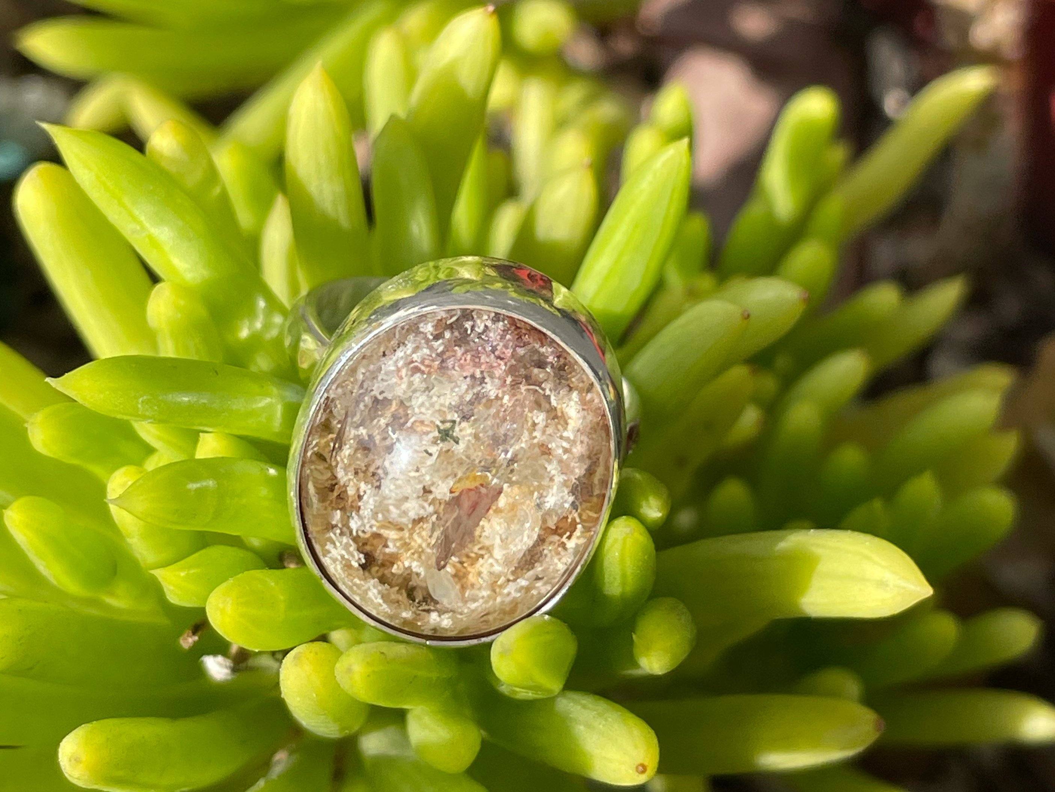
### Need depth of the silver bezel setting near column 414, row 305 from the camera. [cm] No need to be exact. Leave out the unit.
9

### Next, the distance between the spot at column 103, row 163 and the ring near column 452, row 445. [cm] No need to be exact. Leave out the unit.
3

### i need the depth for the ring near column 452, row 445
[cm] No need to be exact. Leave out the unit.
9

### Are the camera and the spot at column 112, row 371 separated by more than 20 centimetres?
no

